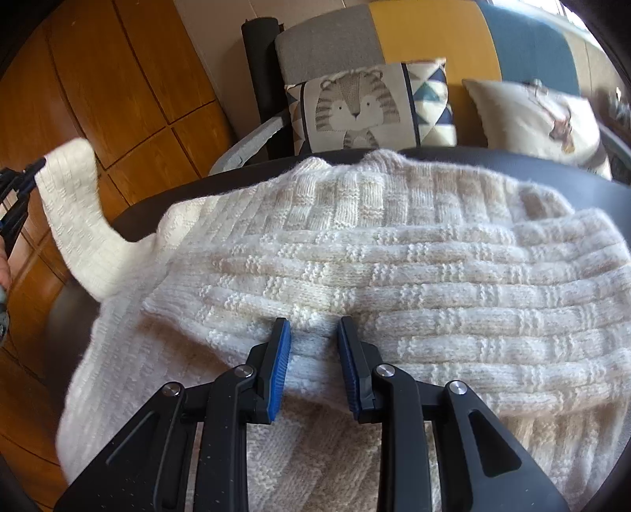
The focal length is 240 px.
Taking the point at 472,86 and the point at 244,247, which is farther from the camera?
the point at 472,86

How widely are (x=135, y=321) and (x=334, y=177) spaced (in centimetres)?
23.5

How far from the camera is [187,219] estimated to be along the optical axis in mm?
274

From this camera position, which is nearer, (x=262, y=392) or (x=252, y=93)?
(x=262, y=392)

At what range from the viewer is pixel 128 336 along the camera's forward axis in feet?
0.575

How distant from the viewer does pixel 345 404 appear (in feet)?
0.291

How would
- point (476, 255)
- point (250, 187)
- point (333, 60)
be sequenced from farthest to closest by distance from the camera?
point (333, 60)
point (250, 187)
point (476, 255)

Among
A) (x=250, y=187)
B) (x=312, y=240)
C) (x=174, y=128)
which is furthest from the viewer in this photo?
(x=174, y=128)

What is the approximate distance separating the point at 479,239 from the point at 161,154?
1.163 m

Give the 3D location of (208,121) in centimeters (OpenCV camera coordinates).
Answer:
(-54.7, -76.4, 105.8)

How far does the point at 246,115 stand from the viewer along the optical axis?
1115 millimetres

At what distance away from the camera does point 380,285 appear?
0.118 m

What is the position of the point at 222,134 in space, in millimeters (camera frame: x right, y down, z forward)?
(-495, -732, 1162)

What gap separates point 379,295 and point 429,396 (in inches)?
2.25

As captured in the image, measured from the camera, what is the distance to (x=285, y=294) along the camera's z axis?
13.2 centimetres

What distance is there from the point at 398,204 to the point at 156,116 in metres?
1.152

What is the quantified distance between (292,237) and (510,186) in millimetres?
179

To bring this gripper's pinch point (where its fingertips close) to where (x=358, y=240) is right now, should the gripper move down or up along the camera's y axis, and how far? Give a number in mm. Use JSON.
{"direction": "up", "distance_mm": 51}

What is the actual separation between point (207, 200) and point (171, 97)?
1039 millimetres

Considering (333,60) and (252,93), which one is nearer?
(333,60)

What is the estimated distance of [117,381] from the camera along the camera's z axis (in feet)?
0.461

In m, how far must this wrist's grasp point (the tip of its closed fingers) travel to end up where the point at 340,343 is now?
0.030

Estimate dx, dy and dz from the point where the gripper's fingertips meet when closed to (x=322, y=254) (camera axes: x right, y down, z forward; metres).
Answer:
(0.006, -0.042, 0.014)

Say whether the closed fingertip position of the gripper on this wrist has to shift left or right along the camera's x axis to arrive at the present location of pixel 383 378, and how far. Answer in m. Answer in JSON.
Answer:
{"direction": "right", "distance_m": 0.023}

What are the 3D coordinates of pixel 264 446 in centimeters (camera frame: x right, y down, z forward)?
(-2.2, 8.5, 8.9)

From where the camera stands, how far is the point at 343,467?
7.3cm

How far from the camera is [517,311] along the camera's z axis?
0.081m
